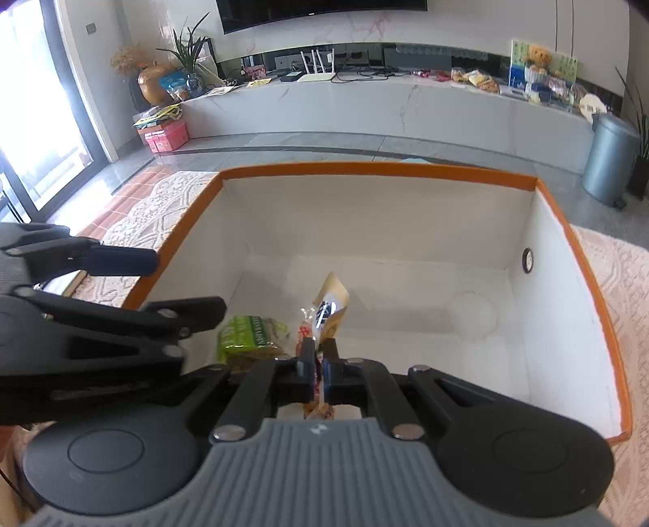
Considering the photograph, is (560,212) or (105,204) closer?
(560,212)

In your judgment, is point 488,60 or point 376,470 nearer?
point 376,470

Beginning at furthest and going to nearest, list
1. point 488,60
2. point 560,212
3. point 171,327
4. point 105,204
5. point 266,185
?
point 488,60 > point 105,204 > point 266,185 > point 560,212 > point 171,327

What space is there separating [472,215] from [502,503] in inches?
9.81

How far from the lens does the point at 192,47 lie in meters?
1.481

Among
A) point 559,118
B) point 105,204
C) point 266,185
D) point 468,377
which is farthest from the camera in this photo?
point 559,118

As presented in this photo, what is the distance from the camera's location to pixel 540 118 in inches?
39.72

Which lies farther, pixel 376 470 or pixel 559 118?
pixel 559 118

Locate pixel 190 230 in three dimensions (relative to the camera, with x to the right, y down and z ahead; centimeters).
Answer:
(-10.6, -3.5, 22.9)

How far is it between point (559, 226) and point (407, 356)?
0.165 m

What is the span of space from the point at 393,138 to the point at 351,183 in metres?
1.370

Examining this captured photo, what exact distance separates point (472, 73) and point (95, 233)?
66.27 inches

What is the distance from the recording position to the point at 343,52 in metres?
1.374

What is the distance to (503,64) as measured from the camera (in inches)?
43.53

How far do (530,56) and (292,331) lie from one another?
168.9 cm

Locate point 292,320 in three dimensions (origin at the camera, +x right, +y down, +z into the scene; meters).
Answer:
(-0.027, 0.044, 0.282)

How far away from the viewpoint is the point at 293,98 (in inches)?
57.44

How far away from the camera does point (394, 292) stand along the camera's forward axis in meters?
0.283

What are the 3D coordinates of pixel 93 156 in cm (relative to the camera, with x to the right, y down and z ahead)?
(-201.4, -103.3, 198.4)

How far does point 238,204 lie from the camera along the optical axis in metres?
0.285

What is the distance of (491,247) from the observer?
259 mm

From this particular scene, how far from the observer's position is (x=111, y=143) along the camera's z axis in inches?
78.07

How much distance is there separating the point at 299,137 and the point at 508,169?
110.0 centimetres
